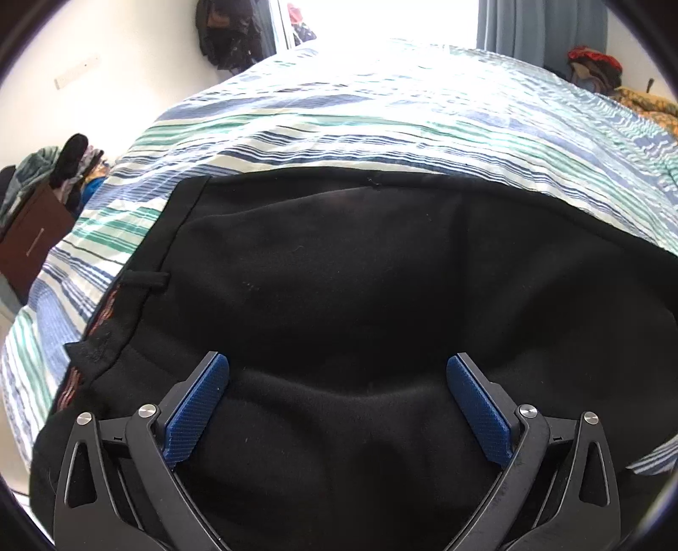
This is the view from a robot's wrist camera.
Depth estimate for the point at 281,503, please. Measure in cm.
Its depth is about 6.3 cm.

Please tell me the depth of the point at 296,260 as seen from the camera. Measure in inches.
The camera is 4.7 in from the point at 296,260.

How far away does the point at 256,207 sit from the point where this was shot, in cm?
The point at 256,207 sits about 15.5 cm away.

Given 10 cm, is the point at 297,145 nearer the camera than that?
No

